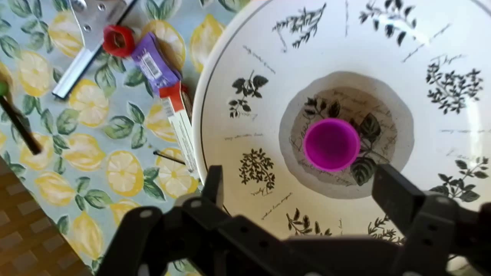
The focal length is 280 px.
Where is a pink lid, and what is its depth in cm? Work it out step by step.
Pixel: (331, 145)
Endpoints: (303, 139), (359, 150)
Size in the image = √((359 − 303)² + (150 − 139)²) = 57 px
True size ≈ 6.3 cm
Distance from the camera = focal length × true size ÷ size in the image = 280 × 6.3 ÷ 57 = 30.9 cm
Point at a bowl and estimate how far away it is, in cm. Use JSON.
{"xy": [268, 126], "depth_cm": 35.3}
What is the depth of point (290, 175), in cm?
36.0
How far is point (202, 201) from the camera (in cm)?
11.6
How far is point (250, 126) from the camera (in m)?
0.353
